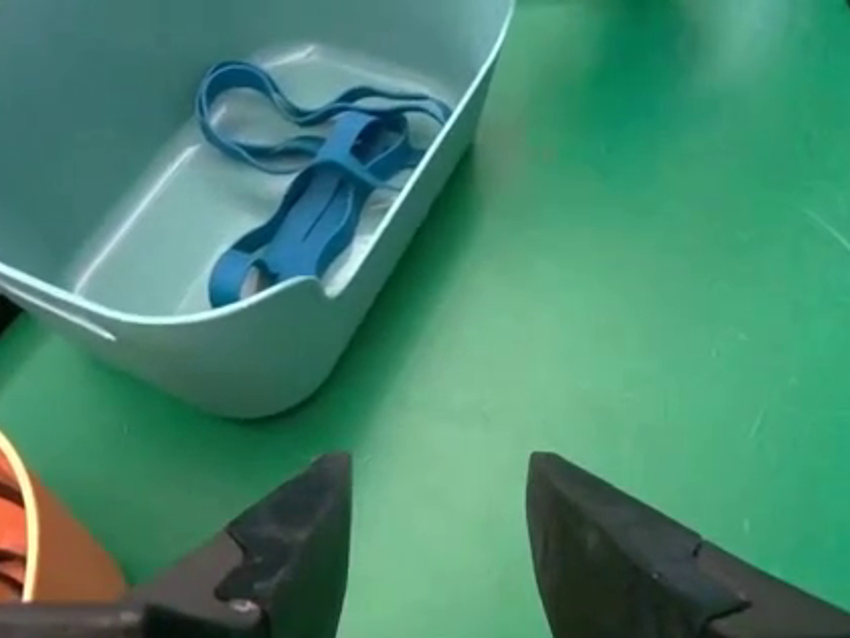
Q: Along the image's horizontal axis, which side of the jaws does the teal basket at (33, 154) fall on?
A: Left.
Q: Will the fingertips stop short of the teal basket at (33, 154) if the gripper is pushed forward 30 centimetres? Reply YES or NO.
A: NO.
